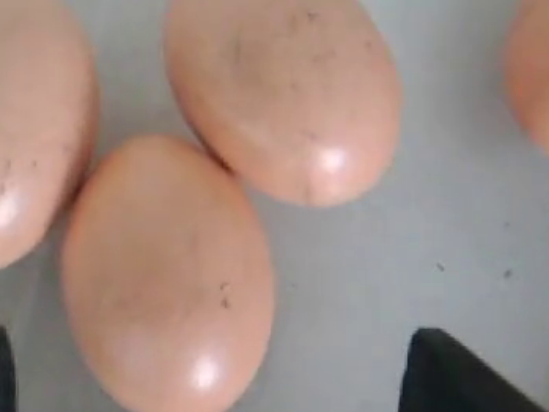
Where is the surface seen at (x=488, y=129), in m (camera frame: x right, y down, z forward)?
(0.053, -0.019, 0.198)

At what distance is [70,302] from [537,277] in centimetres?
11.7

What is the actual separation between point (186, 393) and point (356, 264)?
0.06m

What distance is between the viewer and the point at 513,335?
200mm

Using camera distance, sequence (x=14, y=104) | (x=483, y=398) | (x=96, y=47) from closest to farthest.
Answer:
(x=483, y=398) → (x=14, y=104) → (x=96, y=47)

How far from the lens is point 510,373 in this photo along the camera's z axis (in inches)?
7.91

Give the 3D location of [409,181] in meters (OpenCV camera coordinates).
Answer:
(0.033, -0.006, 0.195)

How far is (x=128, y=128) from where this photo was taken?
0.18 meters

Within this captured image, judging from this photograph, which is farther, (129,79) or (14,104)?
(129,79)

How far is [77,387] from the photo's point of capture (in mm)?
182

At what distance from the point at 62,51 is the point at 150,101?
0.05 m

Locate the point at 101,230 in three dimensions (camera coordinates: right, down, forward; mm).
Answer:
(-32, 5, 143)

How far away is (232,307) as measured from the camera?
14.4cm

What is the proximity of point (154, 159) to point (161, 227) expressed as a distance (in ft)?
0.05

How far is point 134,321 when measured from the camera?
14.4 centimetres

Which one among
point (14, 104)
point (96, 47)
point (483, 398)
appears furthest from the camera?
point (96, 47)

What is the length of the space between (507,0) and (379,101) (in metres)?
0.07

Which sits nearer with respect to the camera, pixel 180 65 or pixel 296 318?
pixel 180 65

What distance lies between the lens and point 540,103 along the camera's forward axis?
6.54 inches

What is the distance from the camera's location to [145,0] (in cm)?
18.2

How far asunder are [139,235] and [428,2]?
9.9 centimetres

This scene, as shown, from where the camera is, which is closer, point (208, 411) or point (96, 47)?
point (208, 411)

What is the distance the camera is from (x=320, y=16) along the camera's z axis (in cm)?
14.5
